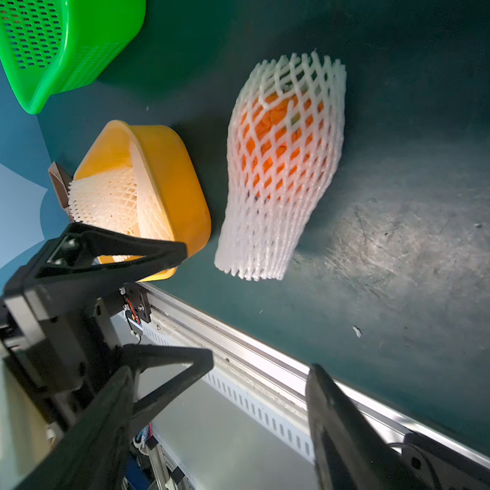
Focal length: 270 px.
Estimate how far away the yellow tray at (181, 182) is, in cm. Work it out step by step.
Real size ~ 14.6 cm
Edges: (97, 137), (209, 212)
Size in pixels = sqrt((209 - 97)**2 + (212 - 137)**2) = 135 px
Distance from the camera = focal length * real size / size in pixels = 270 * 14.6 / 135 = 29.2 cm
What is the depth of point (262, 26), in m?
0.208
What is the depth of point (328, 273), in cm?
23.1
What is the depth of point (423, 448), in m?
0.207
